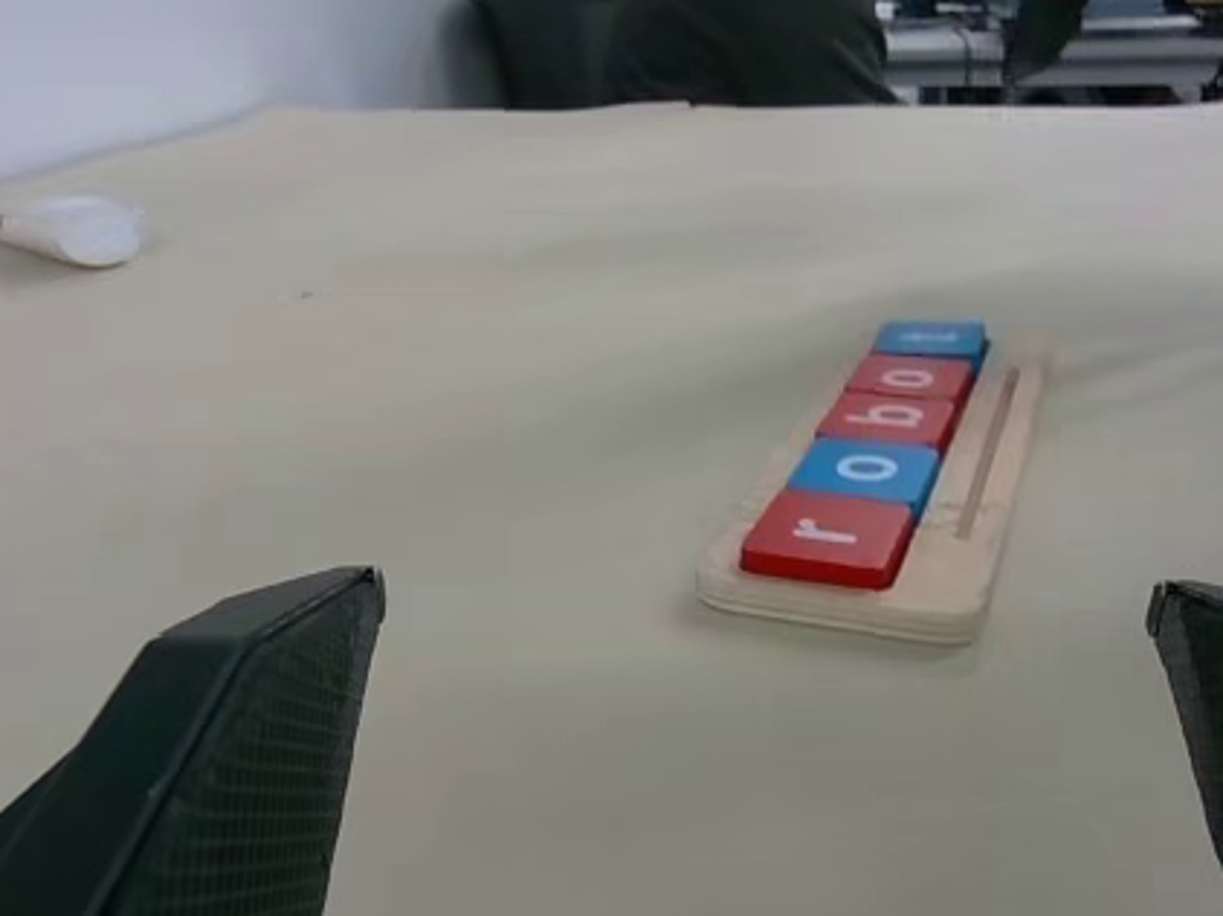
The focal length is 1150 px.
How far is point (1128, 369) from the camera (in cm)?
35.9
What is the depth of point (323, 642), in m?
0.09
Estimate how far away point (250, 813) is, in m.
0.07
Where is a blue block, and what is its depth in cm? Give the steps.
Pixel: (894, 473)
Endpoints: (802, 458), (930, 482)
Apparent span = √((930 - 802)² + (482 - 458)²) = 130 px
Actual span ≈ 3.3 cm
Depth = focal length × actual span / apparent span = 1150 × 3.3 / 130 = 29.2 cm
